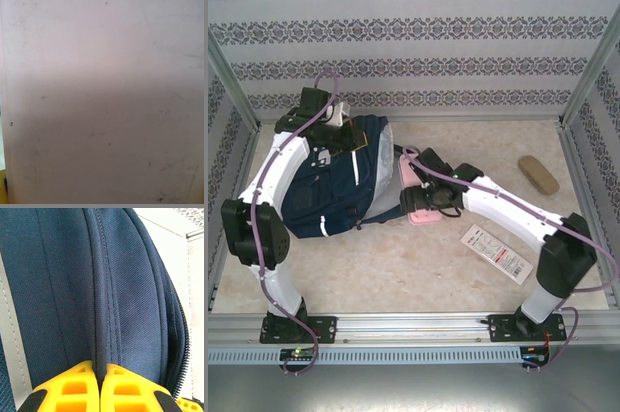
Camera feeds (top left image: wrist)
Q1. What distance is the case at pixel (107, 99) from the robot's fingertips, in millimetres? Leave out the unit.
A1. 48

